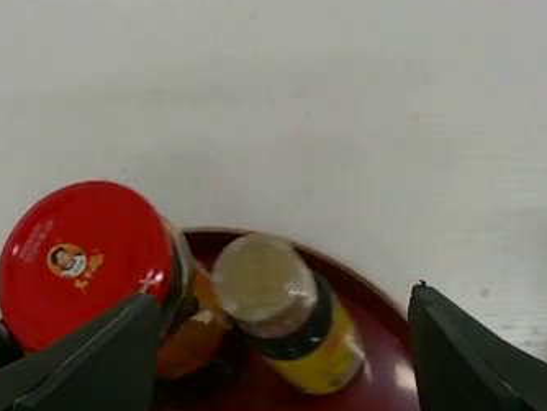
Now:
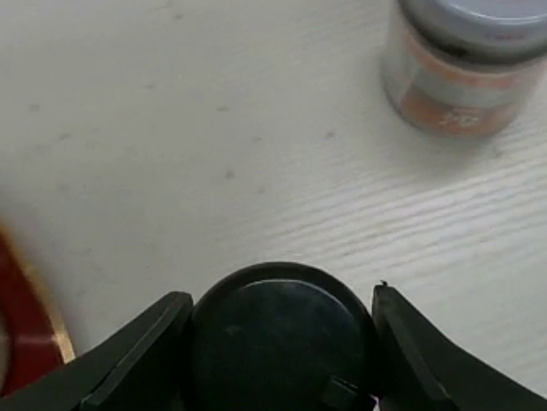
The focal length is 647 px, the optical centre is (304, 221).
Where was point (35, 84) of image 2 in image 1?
[489, 273]
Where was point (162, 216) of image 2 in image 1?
out of view
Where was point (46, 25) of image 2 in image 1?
[508, 225]
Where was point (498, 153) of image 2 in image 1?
out of view
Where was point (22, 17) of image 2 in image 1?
[488, 211]
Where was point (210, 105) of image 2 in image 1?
out of view
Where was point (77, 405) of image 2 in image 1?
on the gripper
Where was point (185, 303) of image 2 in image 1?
on the gripper
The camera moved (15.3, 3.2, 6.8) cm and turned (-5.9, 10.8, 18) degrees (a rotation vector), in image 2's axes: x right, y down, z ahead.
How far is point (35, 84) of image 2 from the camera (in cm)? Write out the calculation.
In image 1: (489, 273)
Lens distortion: small
Corrected for the turn = (489, 273) rotated by (5.9, -10.8, -18) degrees = (361, 167)
Parallax in x = 361 - 35 = 326 px
Pixels from centre = 361 - 304 = 57 px
Depth = (focal length · move right - pixels from centre · move ahead) / parallax = (647 · 15.3 - 57 · 6.8) / 326 = (9899.1 - 387.6) / 326 = 9511.5 / 326 = 29.2 cm
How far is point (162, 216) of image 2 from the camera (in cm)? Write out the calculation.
In image 1: out of view, so can't triangulate
Estimated depth ≈ 27.1 cm
